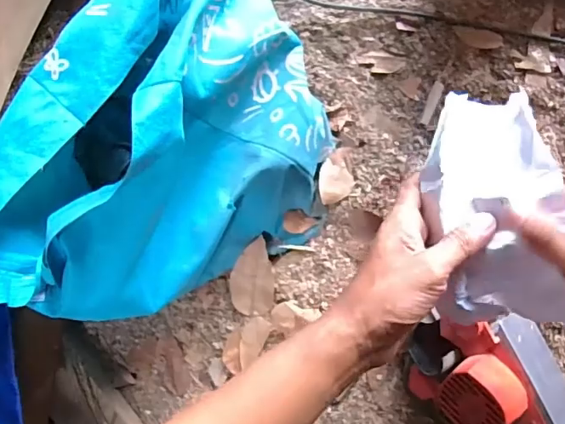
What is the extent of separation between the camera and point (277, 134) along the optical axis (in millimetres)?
562

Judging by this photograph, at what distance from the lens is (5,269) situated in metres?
0.47

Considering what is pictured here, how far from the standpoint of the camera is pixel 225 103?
1.828 ft

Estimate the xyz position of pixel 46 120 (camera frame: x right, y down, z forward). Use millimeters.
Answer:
(-242, -100, 488)

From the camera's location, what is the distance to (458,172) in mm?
356

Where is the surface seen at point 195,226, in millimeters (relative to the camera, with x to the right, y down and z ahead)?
(-97, 14, 580)

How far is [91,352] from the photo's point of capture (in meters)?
0.71

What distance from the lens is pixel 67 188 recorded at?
2.317ft

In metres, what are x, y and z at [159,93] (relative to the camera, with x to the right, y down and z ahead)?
(-0.098, -0.093, 0.395)

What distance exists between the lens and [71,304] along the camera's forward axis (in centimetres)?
46.3

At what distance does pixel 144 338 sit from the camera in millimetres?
700

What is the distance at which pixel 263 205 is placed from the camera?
1.959ft
